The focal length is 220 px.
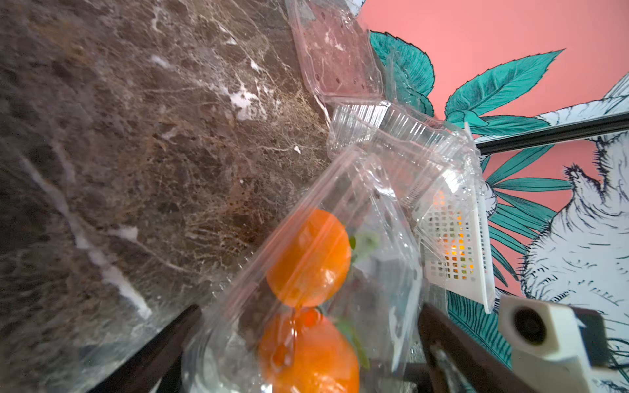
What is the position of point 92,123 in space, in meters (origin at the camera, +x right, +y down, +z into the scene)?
(-0.103, -0.030, 0.105)

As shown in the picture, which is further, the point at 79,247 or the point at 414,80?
the point at 414,80

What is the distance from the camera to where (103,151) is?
0.11m

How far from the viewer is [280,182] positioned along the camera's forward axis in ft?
0.63

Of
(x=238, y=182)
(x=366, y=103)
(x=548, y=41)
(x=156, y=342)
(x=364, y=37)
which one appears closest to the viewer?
(x=156, y=342)

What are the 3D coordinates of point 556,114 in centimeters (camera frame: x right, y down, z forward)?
(63.8, -18.3, 56.6)

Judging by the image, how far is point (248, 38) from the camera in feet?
0.60

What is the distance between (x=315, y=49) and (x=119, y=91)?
204mm

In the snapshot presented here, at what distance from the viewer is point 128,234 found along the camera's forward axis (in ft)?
0.36

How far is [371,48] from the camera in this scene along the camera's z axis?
0.39m

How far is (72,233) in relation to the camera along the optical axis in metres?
0.10

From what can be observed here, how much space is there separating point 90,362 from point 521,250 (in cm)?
85.3

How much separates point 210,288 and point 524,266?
31.49 inches

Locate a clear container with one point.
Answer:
(340, 238)

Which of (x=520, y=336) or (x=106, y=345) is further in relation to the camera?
(x=520, y=336)

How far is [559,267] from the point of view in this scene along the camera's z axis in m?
0.55

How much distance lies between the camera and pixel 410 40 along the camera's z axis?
41.9 cm

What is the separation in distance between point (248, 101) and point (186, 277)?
4.90 inches
